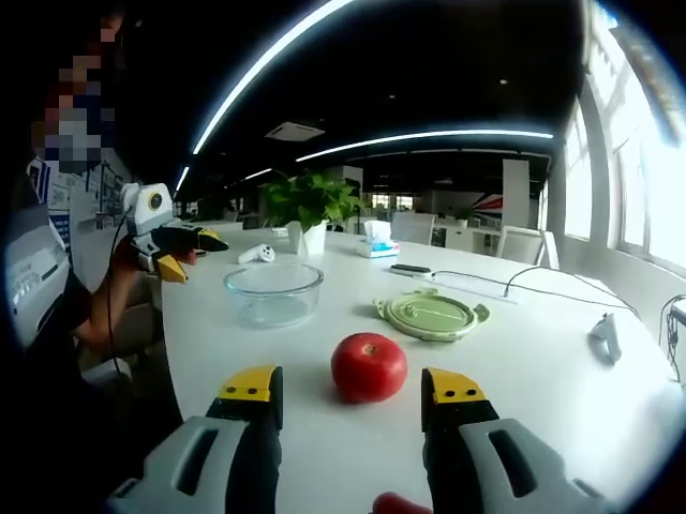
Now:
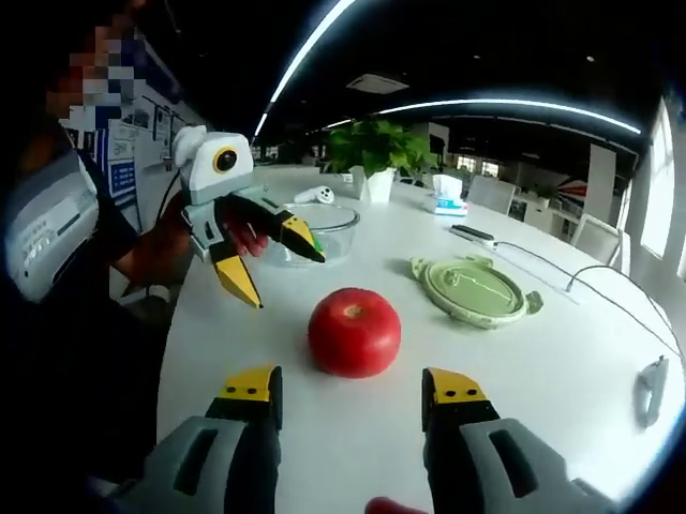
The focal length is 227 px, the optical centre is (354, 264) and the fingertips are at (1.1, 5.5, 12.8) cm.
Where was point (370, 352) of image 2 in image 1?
[387, 378]
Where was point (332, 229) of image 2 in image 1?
[299, 291]
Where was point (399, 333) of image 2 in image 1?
[405, 360]
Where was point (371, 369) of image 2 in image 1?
[388, 393]
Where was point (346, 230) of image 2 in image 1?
[312, 291]
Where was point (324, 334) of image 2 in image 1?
[349, 372]
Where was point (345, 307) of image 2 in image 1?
[362, 348]
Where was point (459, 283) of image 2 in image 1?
[417, 313]
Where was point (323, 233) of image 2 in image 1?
[292, 295]
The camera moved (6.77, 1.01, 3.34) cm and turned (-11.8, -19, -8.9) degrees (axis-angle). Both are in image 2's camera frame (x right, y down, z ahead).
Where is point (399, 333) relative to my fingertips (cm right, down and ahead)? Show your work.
Same point in image 1: (405, 360)
Lens distortion: small
With the camera's turn undone = (405, 360) rotated by (11.8, 19, 8.9) degrees = (473, 330)
Shift in x = 473 - 399 = 74 px
Pixels from centre = 473 - 354 = 119 px
Depth = (focal length * move right - pixels from centre * move ahead) / shift = (227 * 6.77 - 119 * 3.34) / 74 = (1536.79 - 397.46) / 74 = 1139.33 / 74 = 15.4 cm
Right of the camera: about 3.2 cm
Down from the camera: about 4.9 cm
Offset = (right, down, depth) - fingertips = (3.2, 4.9, 15.4) - (1.1, 5.5, 12.8) = (2.1, -0.6, 2.6) cm
If I closed now, would that point be between the fingertips? no
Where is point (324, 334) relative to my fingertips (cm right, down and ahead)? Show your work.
Same point in image 1: (349, 372)
Lens distortion: small
With the camera's turn undone = (349, 372) rotated by (11.8, 19, 8.9) degrees = (411, 326)
Shift in x = 411 - 324 = 87 px
Pixels from centre = 411 - 354 = 57 px
Depth = (focal length * move right - pixels from centre * move ahead) / shift = (227 * 6.77 - 57 * 3.34) / 87 = (1536.79 - 190.38) / 87 = 1346.41 / 87 = 15.5 cm
Right of the camera: about -2.2 cm
Down from the camera: about 5.0 cm
Offset = (right, down, depth) - fingertips = (-2.2, 5.0, 15.5) - (1.1, 5.5, 12.8) = (-3.3, -0.5, 2.7) cm
If I closed now, would that point be between the fingertips? no
